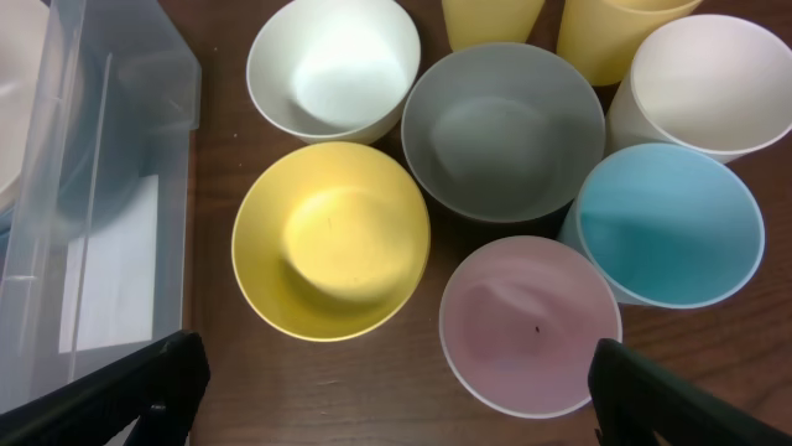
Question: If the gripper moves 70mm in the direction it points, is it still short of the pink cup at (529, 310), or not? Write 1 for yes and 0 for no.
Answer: 1

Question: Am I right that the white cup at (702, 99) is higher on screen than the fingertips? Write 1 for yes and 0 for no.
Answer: 1

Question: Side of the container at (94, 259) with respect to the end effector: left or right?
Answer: left

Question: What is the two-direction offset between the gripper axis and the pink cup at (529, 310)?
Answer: 84mm right, 82mm down

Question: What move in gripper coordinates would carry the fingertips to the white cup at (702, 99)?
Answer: 184mm right, 39mm up, 175mm forward

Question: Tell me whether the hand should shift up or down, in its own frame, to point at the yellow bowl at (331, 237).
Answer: down

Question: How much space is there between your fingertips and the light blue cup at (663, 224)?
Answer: ~210mm

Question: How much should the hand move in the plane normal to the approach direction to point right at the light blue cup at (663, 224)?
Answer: 156mm right, 26mm down

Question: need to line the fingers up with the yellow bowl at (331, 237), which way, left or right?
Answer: left

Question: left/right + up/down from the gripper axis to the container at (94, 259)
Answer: 223mm left, 78mm down

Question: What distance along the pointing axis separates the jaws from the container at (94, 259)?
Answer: ~184mm

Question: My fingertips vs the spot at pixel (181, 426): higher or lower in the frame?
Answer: higher

